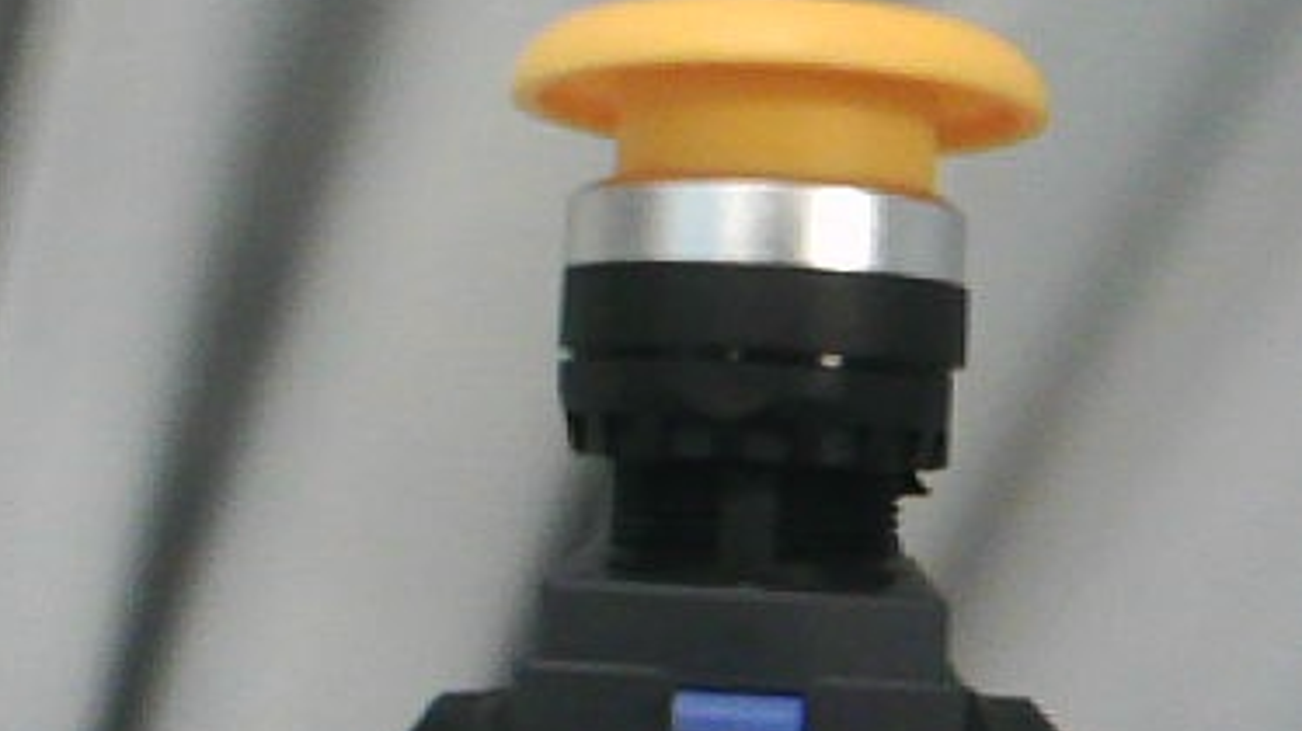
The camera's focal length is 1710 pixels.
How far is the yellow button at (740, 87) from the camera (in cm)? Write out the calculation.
Physical size ≈ 3.6 cm
Edge pixels: (516, 74), (1045, 105)
Size in the image = √((1045 − 516)² + (105 − 74)²) = 530 px
Distance = focal length × physical size ÷ size in the image = 1710 × 3.6 ÷ 530 = 11.6 cm
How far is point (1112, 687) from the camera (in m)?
0.38
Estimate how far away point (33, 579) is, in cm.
49.6
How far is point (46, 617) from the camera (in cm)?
49.9
